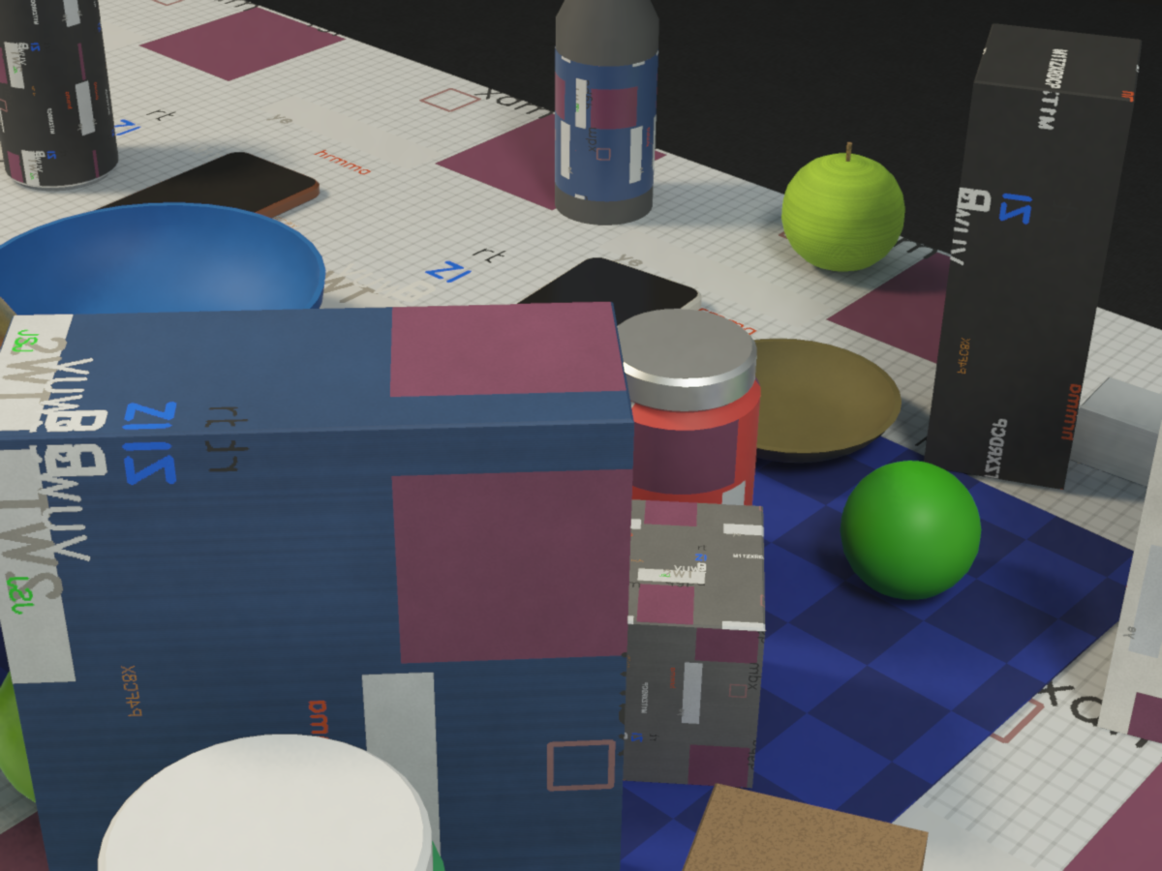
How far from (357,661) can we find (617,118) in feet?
1.891

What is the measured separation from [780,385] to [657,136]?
6.181 ft

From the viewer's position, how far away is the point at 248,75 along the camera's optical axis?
1257mm

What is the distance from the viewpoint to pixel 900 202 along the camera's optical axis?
100.4 centimetres

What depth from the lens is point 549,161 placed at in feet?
3.760

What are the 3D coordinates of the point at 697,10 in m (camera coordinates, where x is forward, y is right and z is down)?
(3.202, 0.198, -0.722)

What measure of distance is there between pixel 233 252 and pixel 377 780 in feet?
1.831

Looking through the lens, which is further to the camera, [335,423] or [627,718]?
[627,718]

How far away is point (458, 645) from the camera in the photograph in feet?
1.701

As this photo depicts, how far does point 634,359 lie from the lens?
2.380 ft

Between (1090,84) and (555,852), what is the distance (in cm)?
39.4

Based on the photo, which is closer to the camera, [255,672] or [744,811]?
[255,672]

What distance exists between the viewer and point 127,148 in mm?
1154

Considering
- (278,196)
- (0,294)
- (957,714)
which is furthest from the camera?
(278,196)

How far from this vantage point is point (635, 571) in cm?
67.0

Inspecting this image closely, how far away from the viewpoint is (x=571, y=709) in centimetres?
53.4

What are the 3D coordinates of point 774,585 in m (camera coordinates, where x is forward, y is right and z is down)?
(0.786, 0.081, 0.063)
